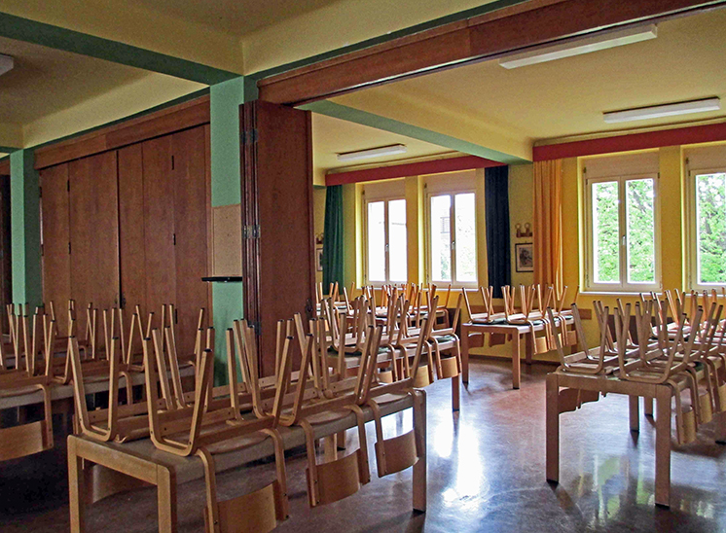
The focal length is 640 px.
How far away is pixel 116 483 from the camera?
253 cm

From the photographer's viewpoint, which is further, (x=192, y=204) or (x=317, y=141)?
(x=317, y=141)

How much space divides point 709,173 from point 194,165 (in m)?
6.05

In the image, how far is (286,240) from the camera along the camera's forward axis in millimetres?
4713

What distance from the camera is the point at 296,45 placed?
14.6 feet

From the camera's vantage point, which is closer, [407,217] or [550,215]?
[550,215]

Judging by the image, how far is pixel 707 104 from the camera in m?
6.52

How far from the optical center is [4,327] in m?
7.61

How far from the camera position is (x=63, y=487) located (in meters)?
3.78

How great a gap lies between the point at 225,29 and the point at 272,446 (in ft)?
10.5

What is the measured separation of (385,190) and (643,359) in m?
7.00

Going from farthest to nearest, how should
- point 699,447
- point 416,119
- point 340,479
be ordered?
point 416,119 → point 699,447 → point 340,479

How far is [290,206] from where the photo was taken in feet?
15.6

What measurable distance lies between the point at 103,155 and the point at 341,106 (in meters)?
2.68

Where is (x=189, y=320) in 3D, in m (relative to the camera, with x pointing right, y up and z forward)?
(-1.47, -0.46, 5.39)

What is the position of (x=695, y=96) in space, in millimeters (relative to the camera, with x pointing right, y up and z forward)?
(3421, 1748, 6547)

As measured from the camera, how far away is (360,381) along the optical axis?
9.41ft

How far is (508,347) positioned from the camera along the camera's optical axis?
8.76 metres

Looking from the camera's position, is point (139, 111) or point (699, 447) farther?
point (139, 111)

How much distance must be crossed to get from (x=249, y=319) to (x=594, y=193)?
5656 mm

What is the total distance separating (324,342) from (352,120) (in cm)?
352

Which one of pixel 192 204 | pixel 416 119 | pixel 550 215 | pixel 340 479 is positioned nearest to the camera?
pixel 340 479

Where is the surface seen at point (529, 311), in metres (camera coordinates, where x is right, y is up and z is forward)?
(2.05, -0.56, 7.81)
